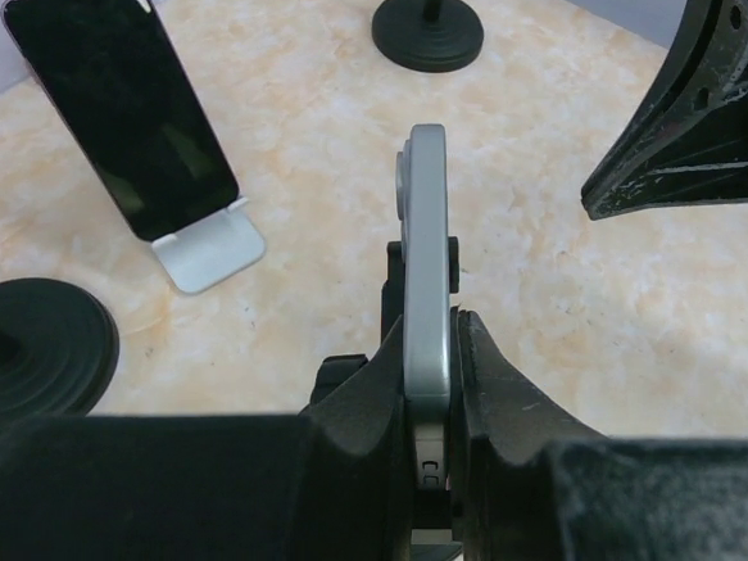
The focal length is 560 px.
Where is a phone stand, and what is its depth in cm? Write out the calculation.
Pixel: (209, 249)
Endpoints: (167, 271), (254, 227)
Apparent size = √((254 − 167)² + (271 − 227)²) = 97 px
True size ≈ 6.6 cm
Distance from the camera = focal length × true size ÷ apparent size = 560 × 6.6 ÷ 97 = 38.1 cm
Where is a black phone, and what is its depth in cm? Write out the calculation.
Pixel: (85, 27)
Endpoints: (68, 128), (182, 70)
Apparent size = √((182 − 68)² + (128 − 70)²) = 128 px
True size ≈ 7.0 cm
Distance from the camera = focal length × true size ÷ apparent size = 560 × 7.0 ÷ 128 = 30.6 cm
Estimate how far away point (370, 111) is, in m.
0.499
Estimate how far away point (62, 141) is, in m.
0.438
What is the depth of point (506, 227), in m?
0.450
